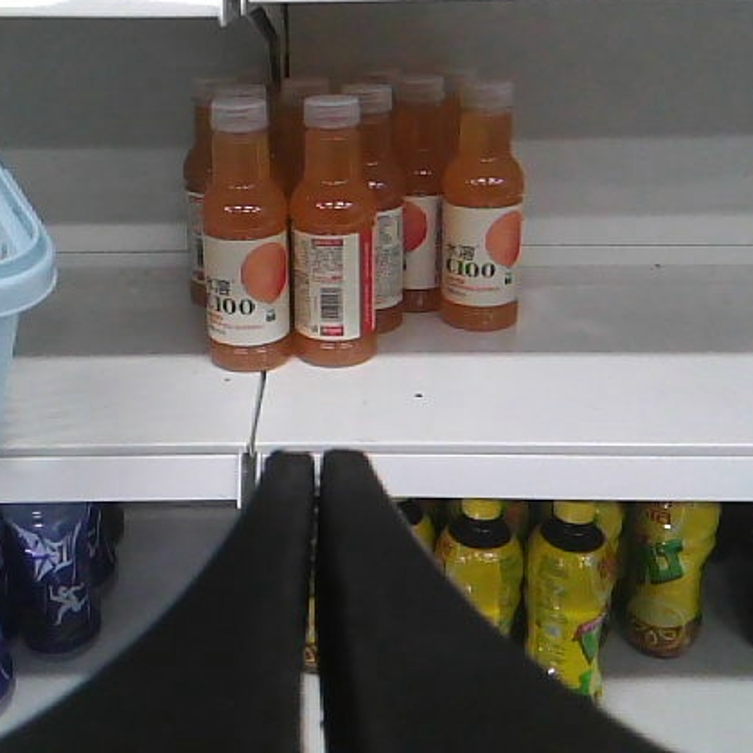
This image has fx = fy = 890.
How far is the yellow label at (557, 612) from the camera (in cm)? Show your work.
True span: about 5.8 cm
Edge pixels: (526, 610), (605, 617)
Span in the image = sqrt((605 - 526)^2 + (617 - 610)^2) = 79 px
Distance from the camera = focal length * true span / span in the image = 890 * 5.8 / 79 = 65.3 cm
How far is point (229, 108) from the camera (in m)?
0.608
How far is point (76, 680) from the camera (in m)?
0.776
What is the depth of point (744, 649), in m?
0.790
